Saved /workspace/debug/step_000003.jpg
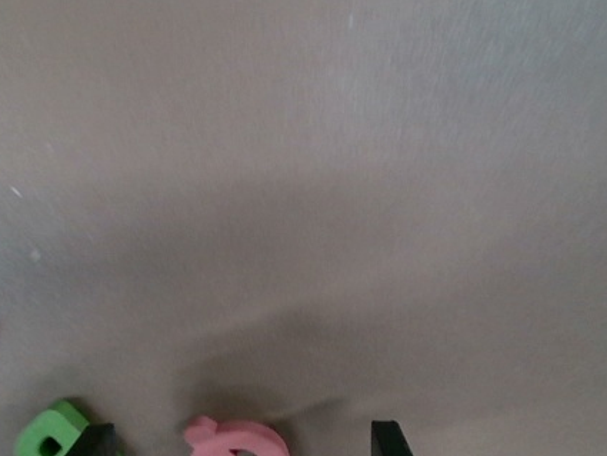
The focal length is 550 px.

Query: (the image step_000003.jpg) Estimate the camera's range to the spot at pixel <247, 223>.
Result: 16.9 cm
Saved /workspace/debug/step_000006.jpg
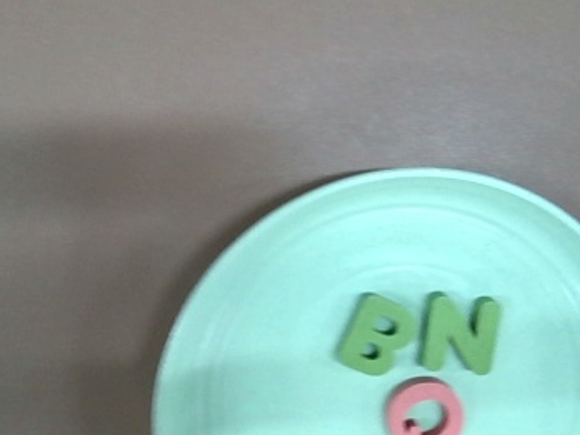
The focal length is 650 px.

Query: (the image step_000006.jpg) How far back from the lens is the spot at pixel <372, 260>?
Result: 25.2 cm
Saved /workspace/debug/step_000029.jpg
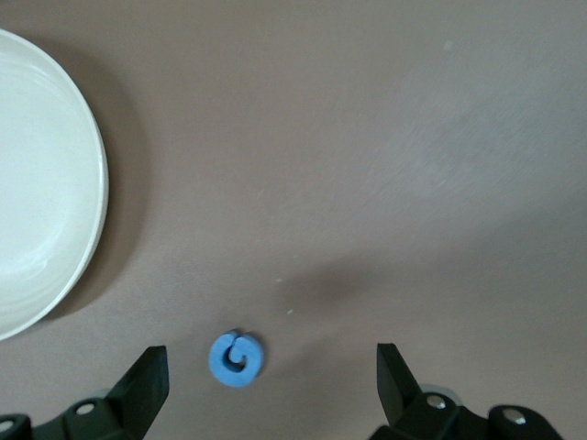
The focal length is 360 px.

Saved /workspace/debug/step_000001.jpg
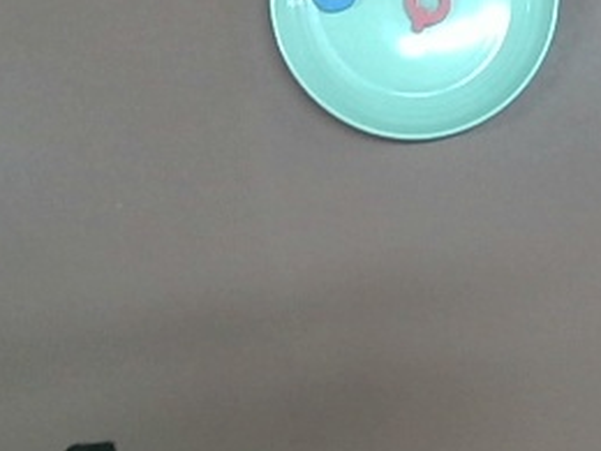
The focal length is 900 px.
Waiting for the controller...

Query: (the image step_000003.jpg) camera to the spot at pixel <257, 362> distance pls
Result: 17.5 cm
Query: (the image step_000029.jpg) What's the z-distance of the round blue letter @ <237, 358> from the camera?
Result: 21.5 cm
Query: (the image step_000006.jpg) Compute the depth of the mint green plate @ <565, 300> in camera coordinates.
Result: 25.3 cm
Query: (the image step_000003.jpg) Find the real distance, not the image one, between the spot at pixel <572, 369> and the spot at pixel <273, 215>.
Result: 10.6 cm
